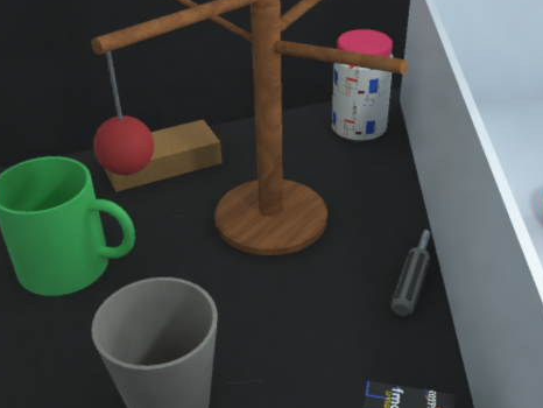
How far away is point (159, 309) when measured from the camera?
53.0cm

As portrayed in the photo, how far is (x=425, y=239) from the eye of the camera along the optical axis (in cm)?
66.9

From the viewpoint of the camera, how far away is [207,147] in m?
0.78

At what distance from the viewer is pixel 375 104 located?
2.628ft

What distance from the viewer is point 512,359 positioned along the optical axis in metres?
0.44

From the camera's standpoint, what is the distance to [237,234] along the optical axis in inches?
26.82

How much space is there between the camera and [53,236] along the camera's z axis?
601 mm

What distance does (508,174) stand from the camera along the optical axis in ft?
2.53

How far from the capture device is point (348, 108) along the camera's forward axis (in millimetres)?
807
